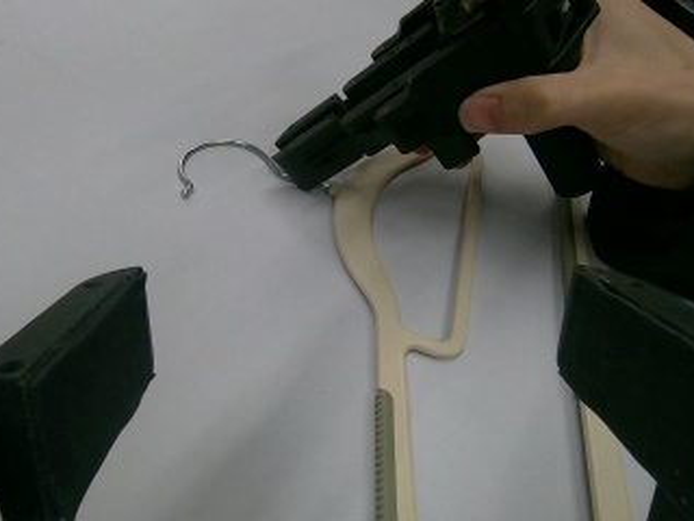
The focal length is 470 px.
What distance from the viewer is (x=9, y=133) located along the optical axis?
22.2 cm

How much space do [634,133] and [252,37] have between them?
26.1cm

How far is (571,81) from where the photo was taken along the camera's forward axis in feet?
0.58

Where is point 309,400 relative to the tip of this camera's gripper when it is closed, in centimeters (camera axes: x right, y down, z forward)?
(-1.3, 4.1, 4.8)

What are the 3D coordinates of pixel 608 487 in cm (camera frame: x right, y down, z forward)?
(8.5, 7.5, 16.2)

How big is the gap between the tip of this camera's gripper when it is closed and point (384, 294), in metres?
0.09

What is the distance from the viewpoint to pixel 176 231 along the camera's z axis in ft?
0.66

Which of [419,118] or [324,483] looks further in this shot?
[419,118]

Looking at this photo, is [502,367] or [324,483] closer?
[324,483]

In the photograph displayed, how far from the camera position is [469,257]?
0.23 meters

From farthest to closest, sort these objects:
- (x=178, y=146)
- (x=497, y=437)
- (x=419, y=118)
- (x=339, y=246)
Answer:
(x=178, y=146) → (x=339, y=246) → (x=419, y=118) → (x=497, y=437)

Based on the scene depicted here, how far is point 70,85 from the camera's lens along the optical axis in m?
0.26

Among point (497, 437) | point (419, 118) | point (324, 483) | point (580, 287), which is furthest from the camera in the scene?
point (419, 118)

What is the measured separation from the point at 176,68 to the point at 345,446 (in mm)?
254

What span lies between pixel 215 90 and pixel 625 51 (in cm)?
21.1

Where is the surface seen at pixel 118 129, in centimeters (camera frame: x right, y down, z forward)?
(-12.2, -7.0, 24.0)

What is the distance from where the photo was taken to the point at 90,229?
19.2 centimetres

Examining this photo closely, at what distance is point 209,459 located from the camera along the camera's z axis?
0.14 meters

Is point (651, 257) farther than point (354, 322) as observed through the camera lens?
Yes

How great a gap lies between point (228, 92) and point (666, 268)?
25.1 cm

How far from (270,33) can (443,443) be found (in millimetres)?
313

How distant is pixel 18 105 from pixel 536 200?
287 millimetres

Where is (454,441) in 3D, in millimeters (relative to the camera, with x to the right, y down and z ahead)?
(36, 62, 164)

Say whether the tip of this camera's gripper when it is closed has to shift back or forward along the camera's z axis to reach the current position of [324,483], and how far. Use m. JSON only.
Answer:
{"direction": "forward", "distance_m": 0.031}

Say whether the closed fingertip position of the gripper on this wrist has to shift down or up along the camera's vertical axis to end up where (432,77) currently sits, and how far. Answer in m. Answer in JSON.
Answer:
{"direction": "up", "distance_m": 0.076}

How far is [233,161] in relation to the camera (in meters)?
0.24

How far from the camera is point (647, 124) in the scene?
185 mm
